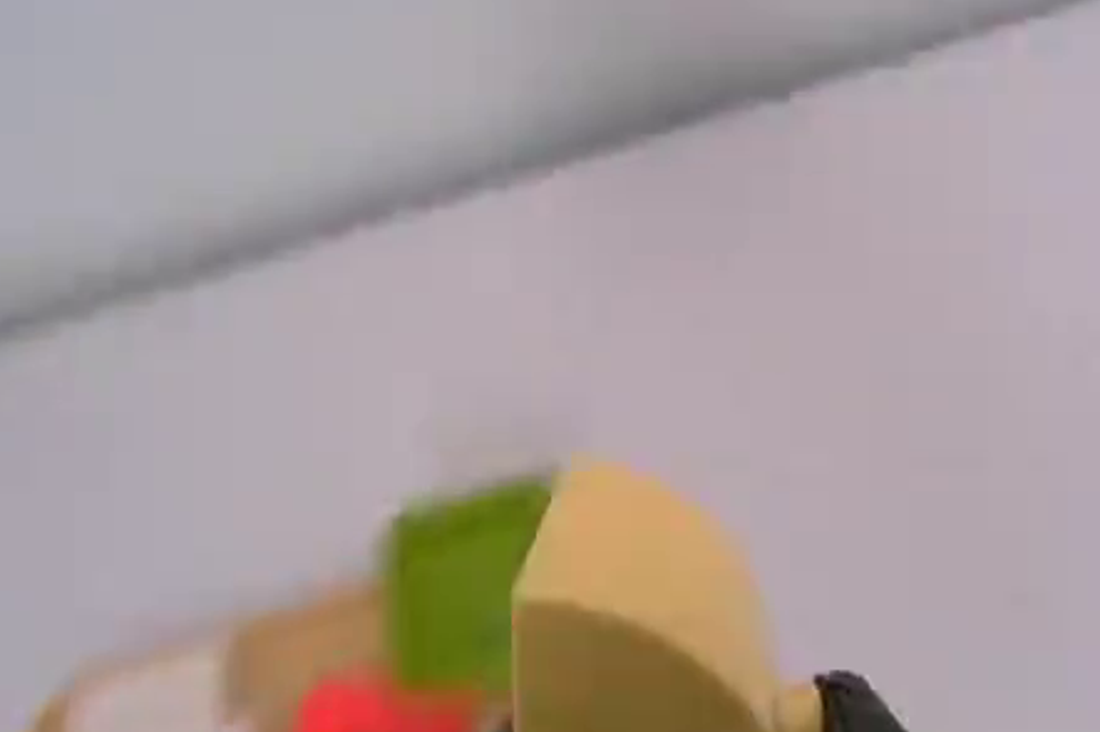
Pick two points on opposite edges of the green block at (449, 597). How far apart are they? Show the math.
True size ≈ 6.7 cm
Edges: (430, 689), (472, 492)
Apparent size = √((472 − 430)² + (689 − 492)²) = 201 px
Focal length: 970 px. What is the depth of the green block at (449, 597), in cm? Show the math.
Distance from the camera = focal length × true size ÷ apparent size = 970 × 6.7 ÷ 201 = 32.3 cm
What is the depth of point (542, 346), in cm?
42.5
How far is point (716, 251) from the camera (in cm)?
42.8
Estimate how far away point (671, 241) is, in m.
0.436
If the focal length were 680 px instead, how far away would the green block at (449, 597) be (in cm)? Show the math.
Distance from the camera = focal length × true size ÷ apparent size = 680 × 6.7 ÷ 201 = 22.7 cm
